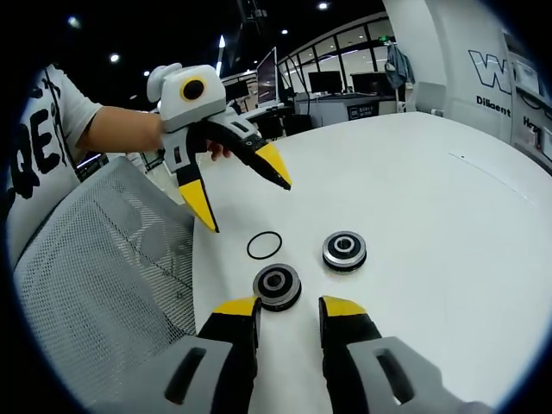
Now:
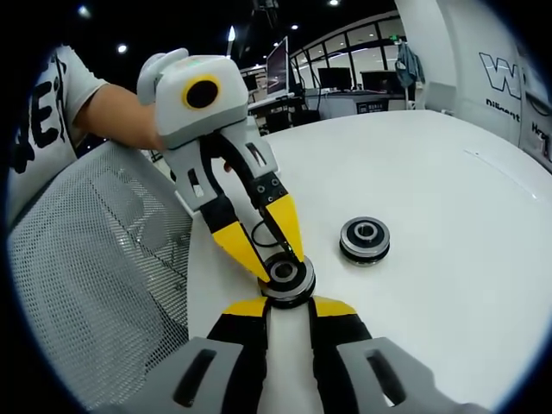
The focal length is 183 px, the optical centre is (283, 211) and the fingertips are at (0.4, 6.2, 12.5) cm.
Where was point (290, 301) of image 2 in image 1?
[279, 305]
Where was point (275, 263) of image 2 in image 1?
[267, 274]
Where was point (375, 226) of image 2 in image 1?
[353, 239]
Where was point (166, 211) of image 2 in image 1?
[164, 223]
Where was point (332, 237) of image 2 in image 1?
[316, 250]
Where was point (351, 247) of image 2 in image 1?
[331, 259]
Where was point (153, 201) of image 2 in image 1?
[151, 213]
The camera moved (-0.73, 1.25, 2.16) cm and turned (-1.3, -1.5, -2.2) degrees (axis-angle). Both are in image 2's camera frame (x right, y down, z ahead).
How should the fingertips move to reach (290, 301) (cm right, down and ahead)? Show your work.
In image 1: (279, 305)
Lens distortion: too large to triangulate
Depth by eye ~ 11.3 cm
Right of the camera ~ 0.4 cm
Down from the camera ~ 6.0 cm
Offset = (right, down, depth) - fingertips = (0.4, 6.0, 11.3) - (0.4, 6.2, 12.5) = (0.0, -0.2, -1.2) cm
Would the fingertips close on that exact spot? yes
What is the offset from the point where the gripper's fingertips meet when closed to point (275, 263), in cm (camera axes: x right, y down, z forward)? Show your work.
In image 1: (267, 274)
Lens distortion: small
Corrected for the turn = (267, 274) rotated by (1.3, 1.5, 2.2) degrees = (270, 269)
Disparity in y = 269 - 263 = 6 px, too small to triangulate
Depth by eye ~ 13.2 cm
Right of the camera = (x - centre x) * depth / focal length = (275 - 283) * 13.2 / 183 = -0.6 cm
Down from the camera = (y - centre y) * depth / focal length = (263 - 211) * 13.2 / 183 = 3.8 cm
Offset = (right, down, depth) - fingertips = (-0.6, 3.8, 13.2) - (0.4, 6.2, 12.5) = (-1.0, -2.4, 0.7) cm
Would the fingertips close on that exact spot? no
